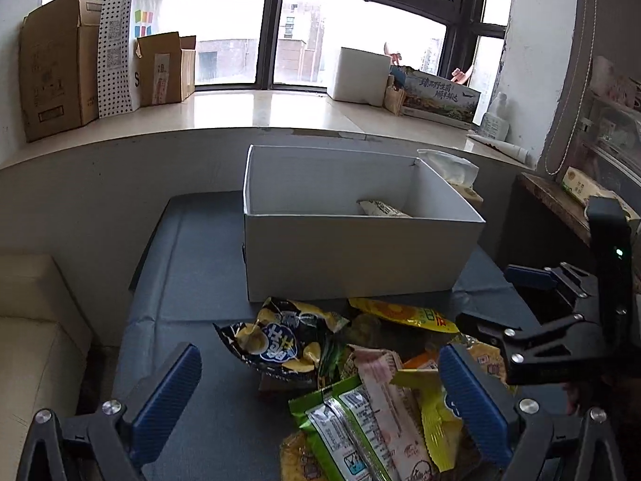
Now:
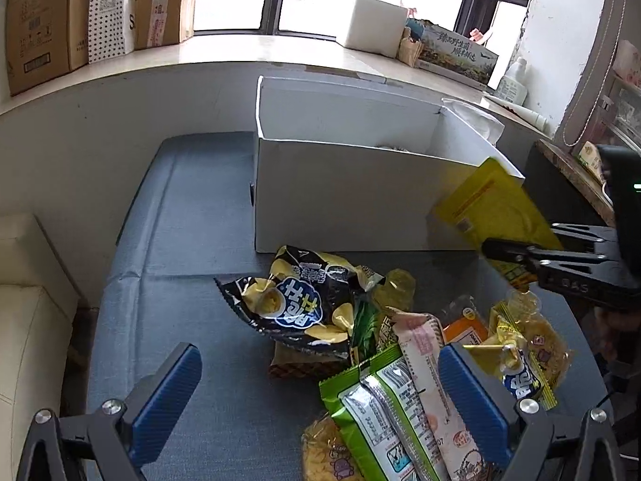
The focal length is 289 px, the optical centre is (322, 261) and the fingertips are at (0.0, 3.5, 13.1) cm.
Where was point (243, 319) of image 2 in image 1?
[235, 354]
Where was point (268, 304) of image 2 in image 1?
[255, 343]
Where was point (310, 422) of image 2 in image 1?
[287, 434]
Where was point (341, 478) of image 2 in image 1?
[310, 479]
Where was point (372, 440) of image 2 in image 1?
[331, 447]
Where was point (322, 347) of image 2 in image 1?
[294, 375]
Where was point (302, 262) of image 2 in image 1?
[283, 311]
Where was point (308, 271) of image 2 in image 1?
[287, 318]
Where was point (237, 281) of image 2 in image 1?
[231, 325]
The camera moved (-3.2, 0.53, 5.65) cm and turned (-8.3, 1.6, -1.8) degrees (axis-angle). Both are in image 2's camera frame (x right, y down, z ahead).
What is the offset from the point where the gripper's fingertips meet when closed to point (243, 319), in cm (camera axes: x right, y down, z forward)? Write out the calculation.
In image 1: (235, 354)
Lens distortion: too large to triangulate
Depth by eye ≈ 18.3 cm
Right of the camera ≈ -5.2 cm
Down from the camera ≈ 3.8 cm
Offset = (right, down, depth) − fingertips = (-5.2, 3.8, 18.3) − (0.0, 3.5, 13.1) = (-5.2, 0.3, 5.2) cm
If I closed now, would that point be between the fingertips? no
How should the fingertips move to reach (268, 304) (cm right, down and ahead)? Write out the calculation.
In image 1: (255, 343)
Lens distortion: too large to triangulate
Depth by eye ≈ 19.8 cm
Right of the camera = (x − centre x) × depth ÷ focal length = (268 − 322) × 19.8 ÷ 289 = -3.7 cm
Down from the camera = (y − centre y) × depth ÷ focal length = (304 − 261) × 19.8 ÷ 289 = 2.9 cm
Offset = (right, down, depth) − fingertips = (-3.7, 2.9, 19.8) − (0.0, 3.5, 13.1) = (-3.7, -0.6, 6.7) cm
If I closed now, would that point be between the fingertips? no
